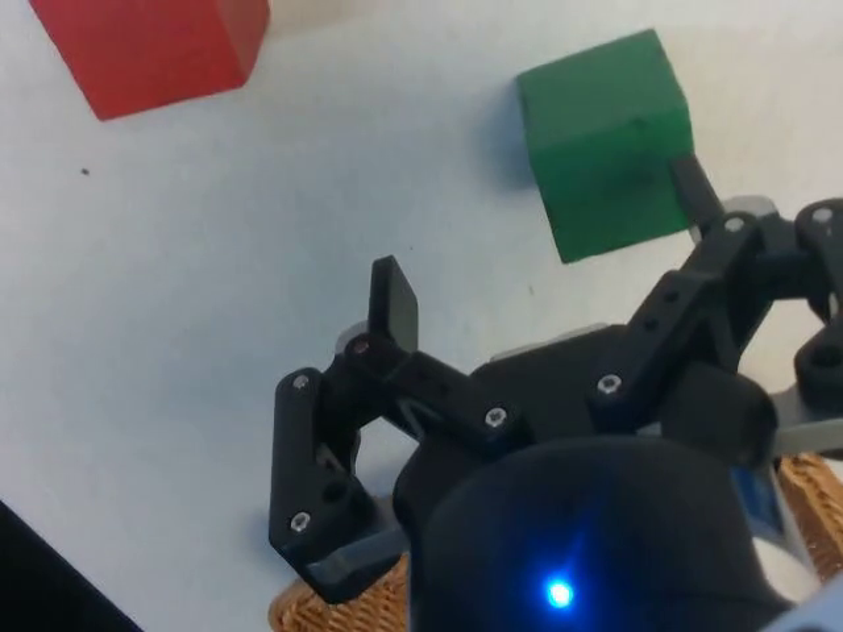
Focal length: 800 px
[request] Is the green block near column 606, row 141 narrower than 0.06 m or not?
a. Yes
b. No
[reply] a.
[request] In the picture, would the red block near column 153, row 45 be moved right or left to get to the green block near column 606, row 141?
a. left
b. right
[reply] b.
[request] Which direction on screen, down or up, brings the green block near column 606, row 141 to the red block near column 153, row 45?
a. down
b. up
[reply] b.
